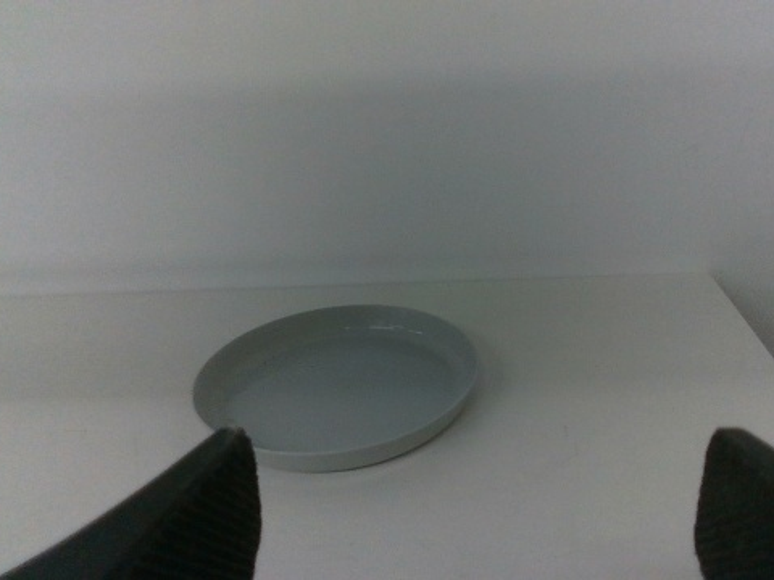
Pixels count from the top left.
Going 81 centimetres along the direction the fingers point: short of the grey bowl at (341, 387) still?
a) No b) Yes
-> a)
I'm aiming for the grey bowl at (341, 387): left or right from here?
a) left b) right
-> a)
